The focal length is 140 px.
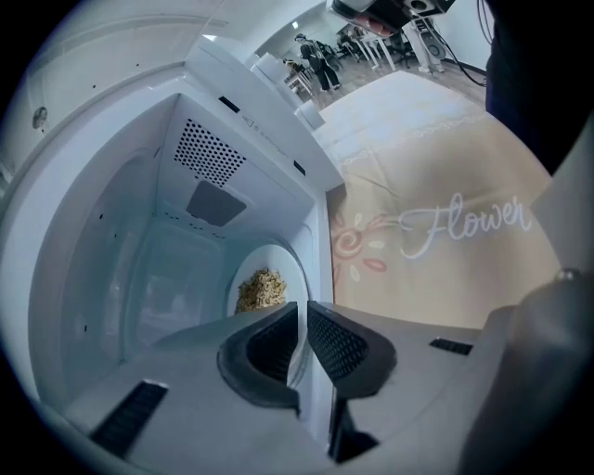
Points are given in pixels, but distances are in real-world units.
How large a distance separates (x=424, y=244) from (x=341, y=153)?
227mm

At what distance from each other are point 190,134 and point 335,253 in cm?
21.0

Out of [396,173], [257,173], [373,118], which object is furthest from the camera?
[373,118]

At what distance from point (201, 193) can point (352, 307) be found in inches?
9.34

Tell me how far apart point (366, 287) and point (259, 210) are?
16.9cm

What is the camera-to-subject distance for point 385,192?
0.552 feet

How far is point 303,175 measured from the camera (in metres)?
0.17

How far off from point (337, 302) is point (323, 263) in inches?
2.27

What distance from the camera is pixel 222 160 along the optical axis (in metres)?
0.12

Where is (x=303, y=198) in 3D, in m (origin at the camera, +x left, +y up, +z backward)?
(-0.006, 0.046, -0.167)

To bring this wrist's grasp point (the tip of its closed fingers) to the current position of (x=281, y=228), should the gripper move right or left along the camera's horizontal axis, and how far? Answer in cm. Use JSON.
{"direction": "left", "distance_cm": 3.3}

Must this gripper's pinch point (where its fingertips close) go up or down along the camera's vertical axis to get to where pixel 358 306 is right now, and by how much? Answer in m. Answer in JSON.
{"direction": "down", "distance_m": 0.027}

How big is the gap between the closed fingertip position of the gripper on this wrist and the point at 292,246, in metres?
0.08

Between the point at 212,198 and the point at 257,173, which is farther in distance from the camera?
the point at 212,198

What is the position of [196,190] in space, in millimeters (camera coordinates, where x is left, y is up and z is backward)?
(134, 59, -154)

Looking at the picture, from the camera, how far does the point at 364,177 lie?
199 mm

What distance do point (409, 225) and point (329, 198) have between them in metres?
0.13

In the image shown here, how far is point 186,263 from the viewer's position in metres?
0.23

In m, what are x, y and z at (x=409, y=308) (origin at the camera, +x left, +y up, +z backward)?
(-0.109, -0.072, -0.108)

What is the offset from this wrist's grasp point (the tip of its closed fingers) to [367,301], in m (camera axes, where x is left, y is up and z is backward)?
(-0.068, -0.020, -0.029)

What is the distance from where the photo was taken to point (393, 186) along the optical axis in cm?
16.4

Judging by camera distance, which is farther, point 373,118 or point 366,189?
point 373,118

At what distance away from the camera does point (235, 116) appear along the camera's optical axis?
0.10 m

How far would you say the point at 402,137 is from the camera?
0.17 meters

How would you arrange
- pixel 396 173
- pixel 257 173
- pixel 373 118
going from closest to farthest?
1. pixel 257 173
2. pixel 396 173
3. pixel 373 118

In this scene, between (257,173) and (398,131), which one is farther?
(398,131)

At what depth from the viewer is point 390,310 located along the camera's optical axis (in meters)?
0.12
